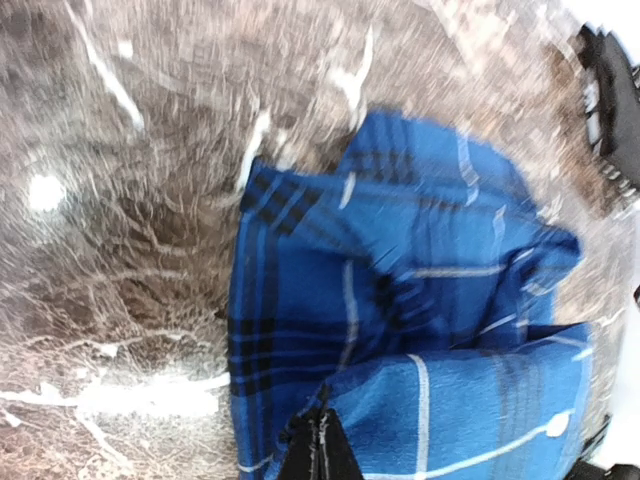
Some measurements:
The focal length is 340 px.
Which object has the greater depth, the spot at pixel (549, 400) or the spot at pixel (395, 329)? The spot at pixel (395, 329)
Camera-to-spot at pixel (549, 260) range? 219 mm
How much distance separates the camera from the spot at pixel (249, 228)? 153 mm
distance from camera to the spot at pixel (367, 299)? 168 mm
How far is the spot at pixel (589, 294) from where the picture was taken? 327 mm
